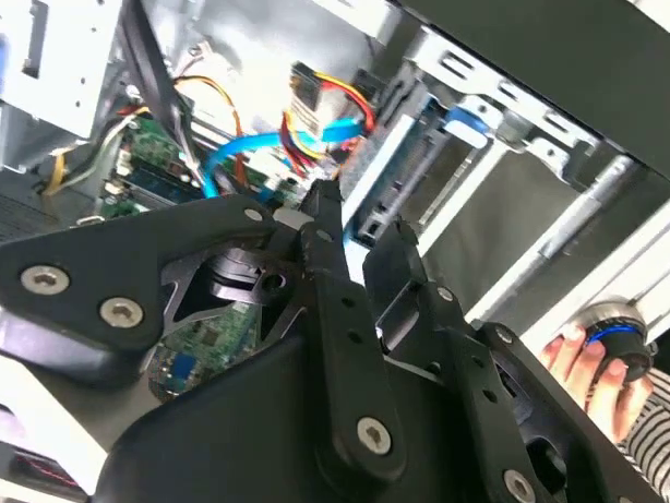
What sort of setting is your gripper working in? Inside an open computer case
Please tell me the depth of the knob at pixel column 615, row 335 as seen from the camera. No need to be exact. 40 centimeters
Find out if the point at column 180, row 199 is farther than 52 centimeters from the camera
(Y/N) N
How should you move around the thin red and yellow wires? Slowly, without snagging or pulling them
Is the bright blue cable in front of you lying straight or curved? Curved
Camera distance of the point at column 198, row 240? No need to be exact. 9 centimeters
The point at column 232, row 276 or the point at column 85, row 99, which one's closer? The point at column 232, row 276
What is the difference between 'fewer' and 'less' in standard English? 'Fewer' is used for things you can count, while 'less' is used for amounts you can't count.
